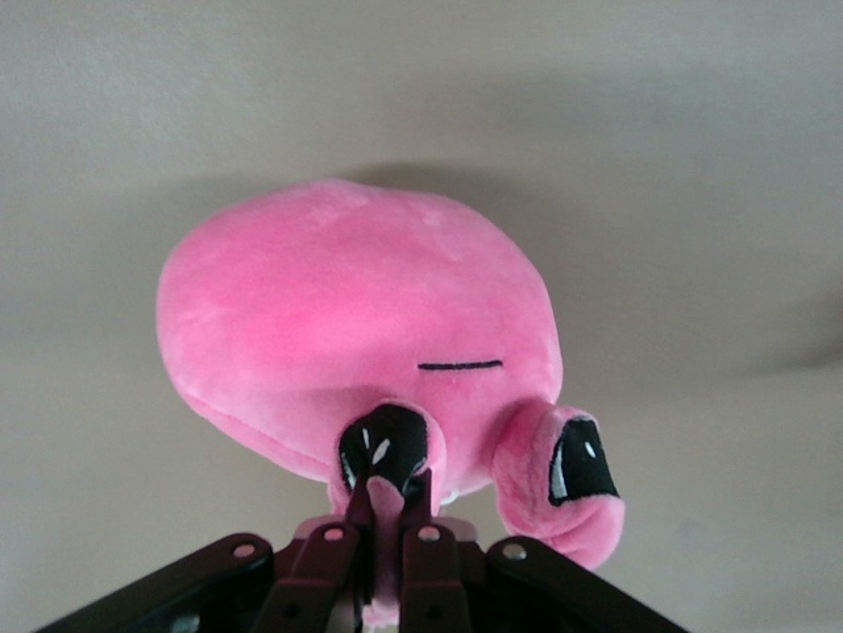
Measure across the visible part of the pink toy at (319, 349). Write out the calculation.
Actual size ≈ 17.1 cm
Edge pixels: (158, 323), (559, 388)
Size in the image = sqrt((559 - 158)^2 + (388 - 323)^2) = 406 px
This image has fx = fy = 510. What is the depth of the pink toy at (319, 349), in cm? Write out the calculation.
Distance = focal length * actual size / size in the image = 510 * 17.1 / 406 = 21.5 cm
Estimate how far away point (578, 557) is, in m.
0.163
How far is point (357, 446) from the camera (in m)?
0.152
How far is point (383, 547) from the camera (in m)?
0.130
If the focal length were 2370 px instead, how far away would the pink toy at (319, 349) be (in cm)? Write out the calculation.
Distance = focal length * actual size / size in the image = 2370 * 17.1 / 406 = 99.8 cm
